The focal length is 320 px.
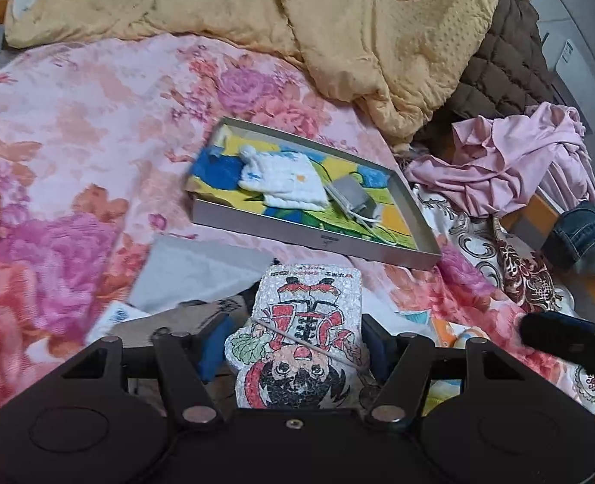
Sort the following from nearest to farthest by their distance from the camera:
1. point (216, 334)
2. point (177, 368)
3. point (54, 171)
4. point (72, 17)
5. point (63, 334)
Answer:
point (177, 368)
point (216, 334)
point (63, 334)
point (54, 171)
point (72, 17)

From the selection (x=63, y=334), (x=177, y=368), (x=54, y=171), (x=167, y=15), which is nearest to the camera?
(x=177, y=368)

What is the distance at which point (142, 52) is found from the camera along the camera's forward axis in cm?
49.1

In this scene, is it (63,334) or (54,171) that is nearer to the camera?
(63,334)

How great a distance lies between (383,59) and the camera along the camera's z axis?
29.80 inches

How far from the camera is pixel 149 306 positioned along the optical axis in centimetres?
21.7

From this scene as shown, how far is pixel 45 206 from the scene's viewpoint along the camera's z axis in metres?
0.224

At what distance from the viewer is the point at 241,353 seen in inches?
4.92

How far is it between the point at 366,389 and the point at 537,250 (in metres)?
0.600

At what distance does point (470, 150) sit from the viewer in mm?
688

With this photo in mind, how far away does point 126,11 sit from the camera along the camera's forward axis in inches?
19.99

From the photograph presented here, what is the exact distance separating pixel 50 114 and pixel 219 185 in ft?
0.811

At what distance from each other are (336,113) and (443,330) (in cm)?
53.8

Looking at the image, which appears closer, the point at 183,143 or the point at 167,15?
the point at 183,143

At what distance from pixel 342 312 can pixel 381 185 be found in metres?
0.516

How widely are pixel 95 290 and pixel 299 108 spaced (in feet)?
1.834

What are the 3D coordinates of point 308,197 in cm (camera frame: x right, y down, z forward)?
(1.5, -6.3, 46.1)

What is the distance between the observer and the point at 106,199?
26.6 centimetres

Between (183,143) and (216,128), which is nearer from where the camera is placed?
(183,143)

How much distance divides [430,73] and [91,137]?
0.769 m

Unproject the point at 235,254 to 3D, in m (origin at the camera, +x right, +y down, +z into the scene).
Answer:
(-0.058, 0.011, 0.298)

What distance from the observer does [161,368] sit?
77 mm

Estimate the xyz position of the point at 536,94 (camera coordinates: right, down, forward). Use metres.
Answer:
(0.775, -0.477, 0.746)
